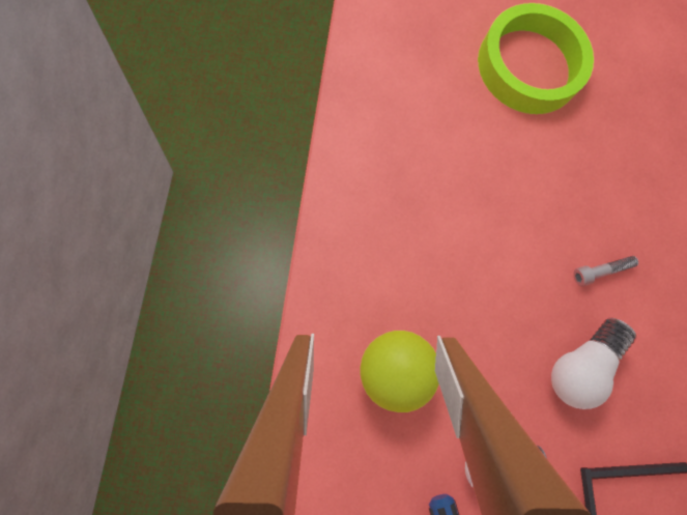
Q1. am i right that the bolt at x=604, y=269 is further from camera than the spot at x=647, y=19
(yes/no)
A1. no

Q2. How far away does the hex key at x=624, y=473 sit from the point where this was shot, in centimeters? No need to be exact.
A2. 40 cm or so.

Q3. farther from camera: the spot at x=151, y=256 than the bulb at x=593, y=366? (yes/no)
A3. yes

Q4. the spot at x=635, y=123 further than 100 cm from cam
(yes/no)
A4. no

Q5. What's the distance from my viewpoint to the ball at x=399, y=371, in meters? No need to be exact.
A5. The ball at x=399, y=371 sits about 0.35 m away.

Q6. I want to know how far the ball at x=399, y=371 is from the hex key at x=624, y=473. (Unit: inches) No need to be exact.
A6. It's about 8 in.

